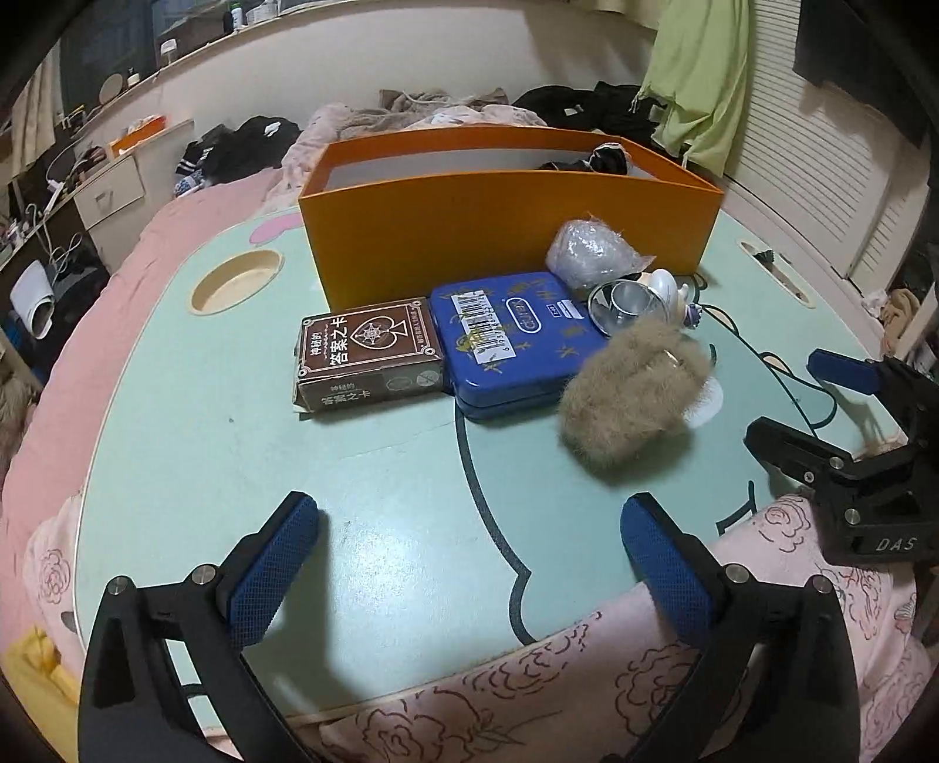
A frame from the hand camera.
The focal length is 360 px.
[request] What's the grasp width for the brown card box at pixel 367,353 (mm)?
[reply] about 55 millimeters
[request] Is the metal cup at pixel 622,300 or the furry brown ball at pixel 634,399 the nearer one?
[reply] the furry brown ball
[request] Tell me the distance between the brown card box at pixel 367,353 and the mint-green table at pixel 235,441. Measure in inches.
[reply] about 2.7 inches
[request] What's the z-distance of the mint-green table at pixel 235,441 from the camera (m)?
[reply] about 0.128 meters
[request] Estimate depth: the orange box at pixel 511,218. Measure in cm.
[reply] about 15.0 centimeters
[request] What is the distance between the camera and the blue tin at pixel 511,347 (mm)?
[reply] about 131 millimeters
